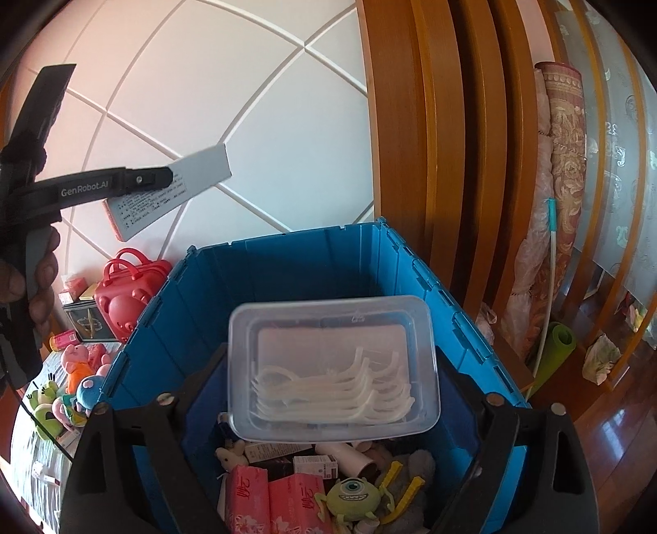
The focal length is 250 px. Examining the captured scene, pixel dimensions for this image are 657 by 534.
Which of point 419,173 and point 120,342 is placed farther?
point 120,342

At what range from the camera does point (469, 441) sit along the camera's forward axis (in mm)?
62

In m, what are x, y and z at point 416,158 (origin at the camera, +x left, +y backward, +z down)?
(-0.203, -0.512, -0.276)

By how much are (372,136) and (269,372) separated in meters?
0.559

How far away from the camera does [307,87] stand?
1.621ft

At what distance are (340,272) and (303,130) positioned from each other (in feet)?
1.205

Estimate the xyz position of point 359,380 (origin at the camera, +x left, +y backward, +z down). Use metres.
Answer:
(-0.013, -0.098, 0.042)

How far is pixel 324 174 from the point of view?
0.620 m

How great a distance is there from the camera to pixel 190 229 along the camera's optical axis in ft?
2.098

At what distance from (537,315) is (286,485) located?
1.071 m

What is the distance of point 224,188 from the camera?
60.0 centimetres

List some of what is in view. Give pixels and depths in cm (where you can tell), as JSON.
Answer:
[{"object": "green one-eyed plush", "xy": [353, 497]}, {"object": "red toy case", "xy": [127, 288], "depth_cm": 53.7}, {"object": "blue crate", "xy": [288, 279], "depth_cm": 54.0}]

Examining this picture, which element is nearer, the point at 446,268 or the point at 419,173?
the point at 419,173

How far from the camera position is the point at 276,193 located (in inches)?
24.78

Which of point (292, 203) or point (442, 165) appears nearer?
point (442, 165)

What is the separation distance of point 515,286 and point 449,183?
50.3 cm

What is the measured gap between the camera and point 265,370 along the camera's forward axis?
10.3cm

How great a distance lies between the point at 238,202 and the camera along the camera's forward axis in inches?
24.70
